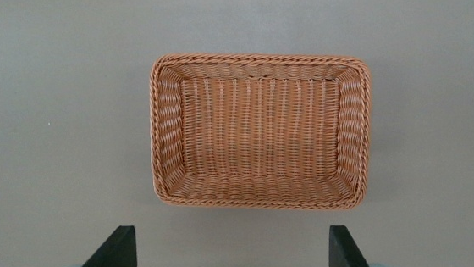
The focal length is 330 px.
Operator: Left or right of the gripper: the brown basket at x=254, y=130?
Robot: Right for the brown basket at x=254, y=130.
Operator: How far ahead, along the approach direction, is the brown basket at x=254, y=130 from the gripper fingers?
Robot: 41.3 cm forward.
